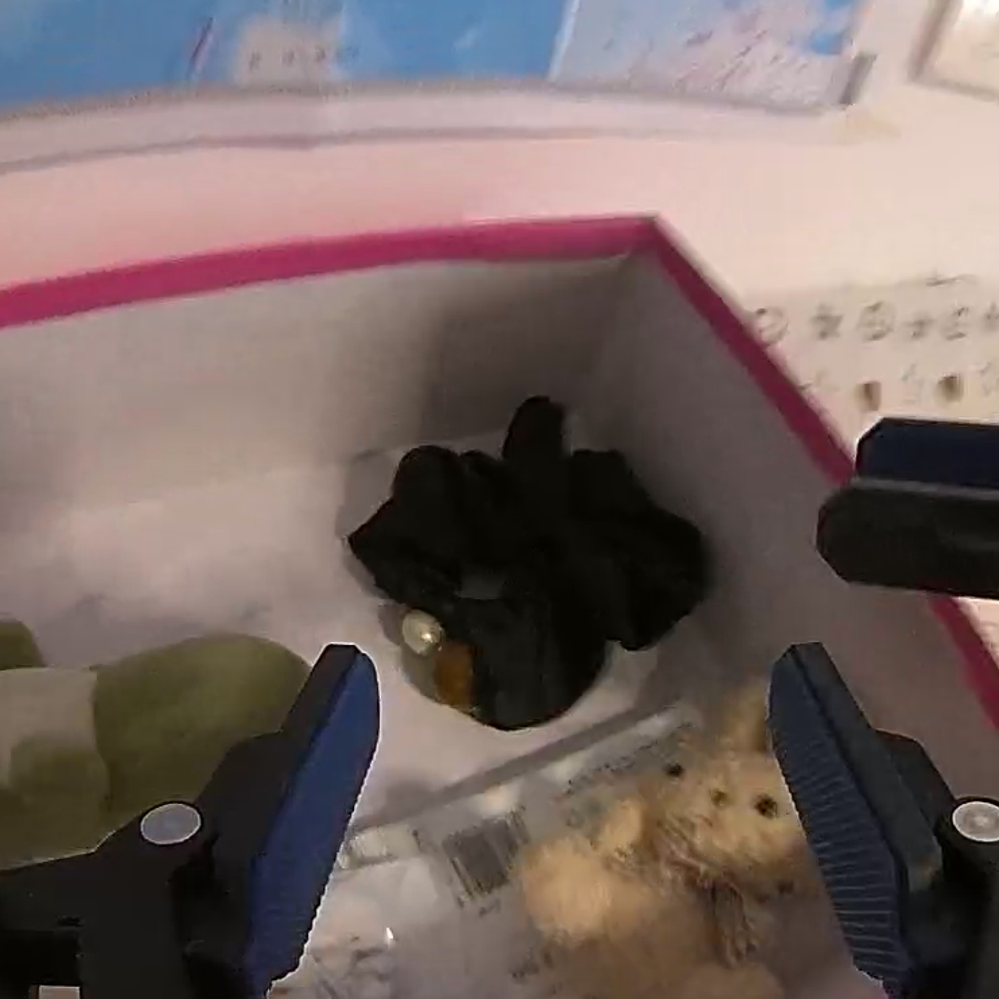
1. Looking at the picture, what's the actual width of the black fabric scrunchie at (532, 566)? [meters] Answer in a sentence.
The estimated width of the black fabric scrunchie at (532, 566) is 0.088 meters.
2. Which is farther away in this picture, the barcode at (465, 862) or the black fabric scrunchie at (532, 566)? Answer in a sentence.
Between the barcode at (465, 862) and the black fabric scrunchie at (532, 566), the greater distance from the camera belongs to the black fabric scrunchie.
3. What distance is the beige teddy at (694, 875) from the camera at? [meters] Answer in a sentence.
The camera sees the beige teddy at (694, 875) at a depth of 0.194 meters.
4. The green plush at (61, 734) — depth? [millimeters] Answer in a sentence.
The distance from the camera to the green plush at (61, 734) is 158 millimeters.
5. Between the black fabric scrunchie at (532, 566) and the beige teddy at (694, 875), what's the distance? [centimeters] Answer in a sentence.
The real-world distance between the black fabric scrunchie at (532, 566) and the beige teddy at (694, 875) is approximately 10.6 centimeters.
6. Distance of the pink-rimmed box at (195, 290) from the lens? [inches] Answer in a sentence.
The camera is separated from the pink-rimmed box at (195, 290) by 8.6 inches.
